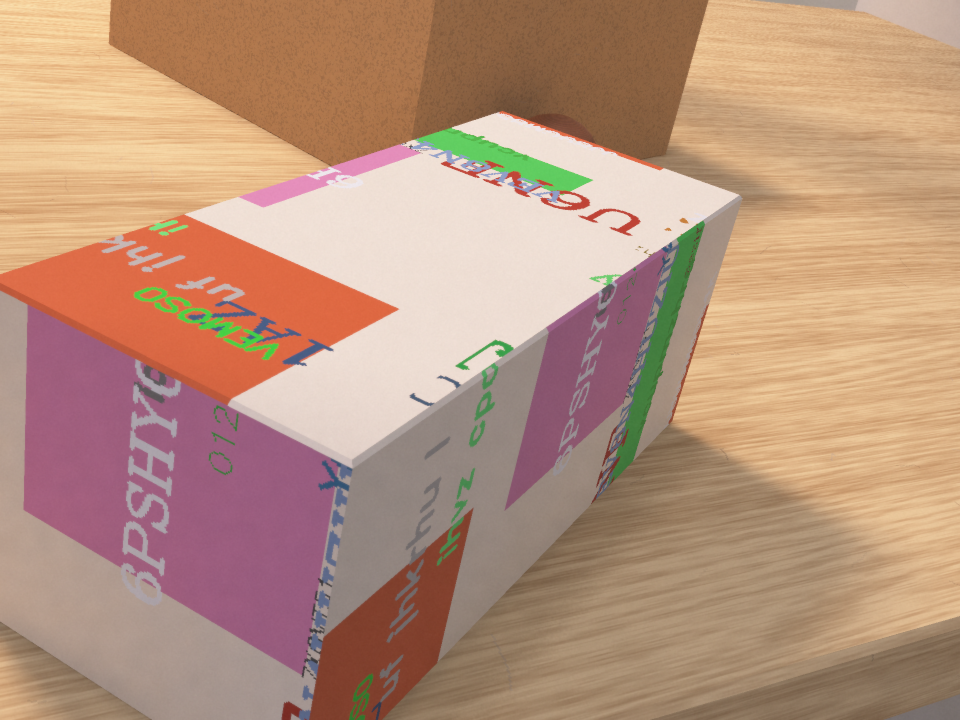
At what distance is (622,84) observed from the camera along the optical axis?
0.530 m

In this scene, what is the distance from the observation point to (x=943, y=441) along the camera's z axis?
0.370 meters

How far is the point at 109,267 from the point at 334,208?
0.057m

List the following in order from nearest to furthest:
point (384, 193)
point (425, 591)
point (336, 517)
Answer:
1. point (336, 517)
2. point (425, 591)
3. point (384, 193)

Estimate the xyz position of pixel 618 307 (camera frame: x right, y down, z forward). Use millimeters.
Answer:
(29, -11, 252)

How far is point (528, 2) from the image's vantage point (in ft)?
1.502

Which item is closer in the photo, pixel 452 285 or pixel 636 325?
pixel 452 285

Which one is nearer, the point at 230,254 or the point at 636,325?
the point at 230,254

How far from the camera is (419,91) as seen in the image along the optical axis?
1.430 feet

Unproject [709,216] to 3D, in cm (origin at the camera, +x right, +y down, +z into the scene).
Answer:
(5.7, -3.5, 29.3)

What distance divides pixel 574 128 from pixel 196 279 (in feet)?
0.902

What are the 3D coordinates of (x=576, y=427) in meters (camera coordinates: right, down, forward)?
(0.021, 0.015, 0.259)

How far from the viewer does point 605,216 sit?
27.8 centimetres

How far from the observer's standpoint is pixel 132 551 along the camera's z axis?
0.198m

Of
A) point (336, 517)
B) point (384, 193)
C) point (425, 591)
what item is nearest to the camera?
point (336, 517)

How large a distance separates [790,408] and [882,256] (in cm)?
17.6

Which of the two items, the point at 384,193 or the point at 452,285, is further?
the point at 384,193

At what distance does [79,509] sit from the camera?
0.201 m

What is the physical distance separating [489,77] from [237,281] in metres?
0.272

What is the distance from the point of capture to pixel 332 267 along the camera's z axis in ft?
0.733

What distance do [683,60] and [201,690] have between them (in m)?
0.432

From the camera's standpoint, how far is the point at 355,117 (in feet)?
1.516

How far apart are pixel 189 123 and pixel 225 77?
3.3 cm
